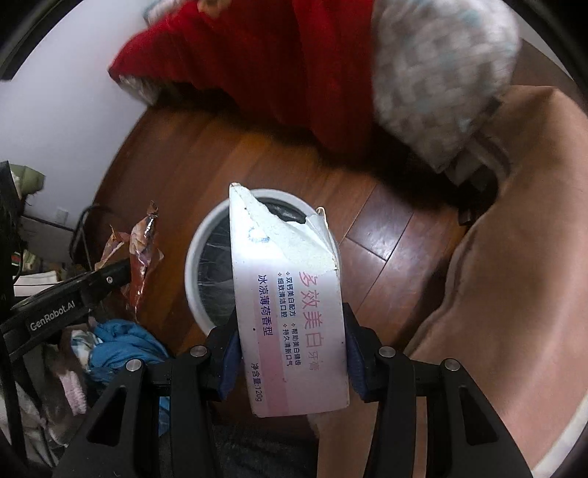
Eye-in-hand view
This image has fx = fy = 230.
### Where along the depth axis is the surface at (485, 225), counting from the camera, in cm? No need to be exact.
23

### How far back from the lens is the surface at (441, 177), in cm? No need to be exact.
50

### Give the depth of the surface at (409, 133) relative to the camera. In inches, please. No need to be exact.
13

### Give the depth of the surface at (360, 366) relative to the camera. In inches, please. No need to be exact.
3

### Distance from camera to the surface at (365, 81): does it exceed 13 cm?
yes

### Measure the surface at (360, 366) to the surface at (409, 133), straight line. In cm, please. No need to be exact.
41

